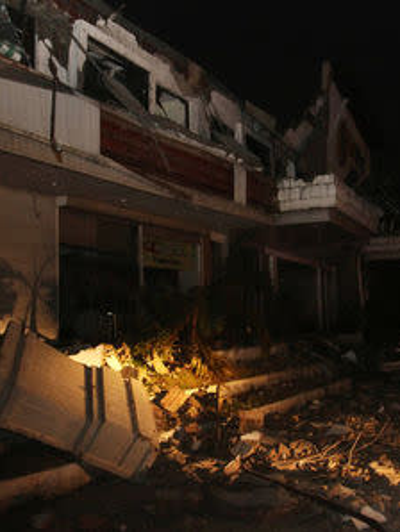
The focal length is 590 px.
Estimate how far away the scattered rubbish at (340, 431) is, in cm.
743.2
